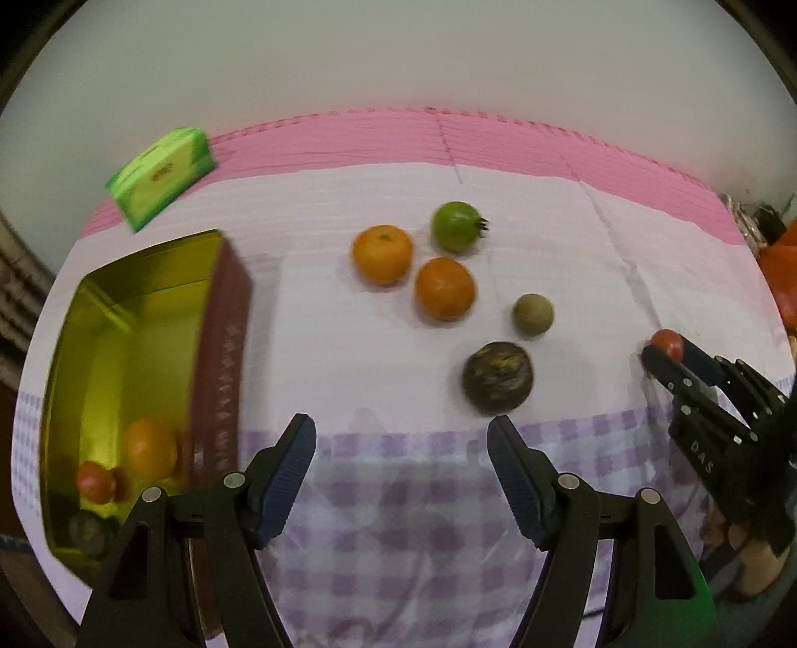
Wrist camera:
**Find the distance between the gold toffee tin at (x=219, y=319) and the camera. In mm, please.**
It's about 147 millimetres away.

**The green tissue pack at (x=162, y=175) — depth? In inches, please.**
I'd say 9.1 inches.

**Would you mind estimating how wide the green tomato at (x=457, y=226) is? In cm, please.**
About 3.5 centimetres, judging by the image.

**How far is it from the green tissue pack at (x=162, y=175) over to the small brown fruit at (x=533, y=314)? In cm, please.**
Close to 39.0 centimetres.

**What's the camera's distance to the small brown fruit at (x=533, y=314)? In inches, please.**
It's roughly 6.7 inches from the lens.

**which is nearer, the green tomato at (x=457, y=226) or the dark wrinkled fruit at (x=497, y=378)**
That would be the dark wrinkled fruit.

